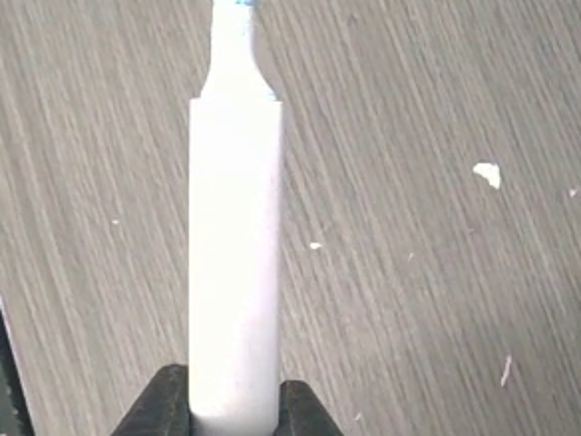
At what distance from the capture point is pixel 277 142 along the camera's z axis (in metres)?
0.11

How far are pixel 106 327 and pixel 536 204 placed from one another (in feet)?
0.53

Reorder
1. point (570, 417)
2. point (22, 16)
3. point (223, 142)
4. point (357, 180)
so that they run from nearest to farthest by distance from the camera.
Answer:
point (223, 142), point (570, 417), point (357, 180), point (22, 16)

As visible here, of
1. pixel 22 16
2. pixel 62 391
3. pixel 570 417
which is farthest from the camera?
pixel 22 16

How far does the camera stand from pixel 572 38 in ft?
0.95

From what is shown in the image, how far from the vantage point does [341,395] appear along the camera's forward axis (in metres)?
0.30

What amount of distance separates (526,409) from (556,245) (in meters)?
0.05

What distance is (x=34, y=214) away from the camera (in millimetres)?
334

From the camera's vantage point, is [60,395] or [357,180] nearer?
[357,180]

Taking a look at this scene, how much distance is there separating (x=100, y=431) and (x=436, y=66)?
18.0cm

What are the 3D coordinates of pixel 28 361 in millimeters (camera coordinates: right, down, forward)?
(-102, 56, 328)

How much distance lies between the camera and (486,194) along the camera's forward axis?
290 millimetres

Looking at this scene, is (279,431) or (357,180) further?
(357,180)

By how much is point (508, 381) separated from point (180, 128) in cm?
14.7

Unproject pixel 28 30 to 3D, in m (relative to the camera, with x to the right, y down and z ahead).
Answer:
(-0.104, -0.073, 0.342)

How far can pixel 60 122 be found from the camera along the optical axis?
1.098ft

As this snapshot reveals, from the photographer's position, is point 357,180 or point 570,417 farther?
point 357,180

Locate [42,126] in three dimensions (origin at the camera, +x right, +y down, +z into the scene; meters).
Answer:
(-0.097, -0.035, 0.337)

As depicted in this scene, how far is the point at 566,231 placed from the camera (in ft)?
0.93

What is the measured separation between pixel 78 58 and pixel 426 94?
135 millimetres

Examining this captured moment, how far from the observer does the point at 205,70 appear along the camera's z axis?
32.1cm

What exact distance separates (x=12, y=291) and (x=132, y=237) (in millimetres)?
55

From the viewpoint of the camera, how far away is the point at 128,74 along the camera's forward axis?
12.96 inches
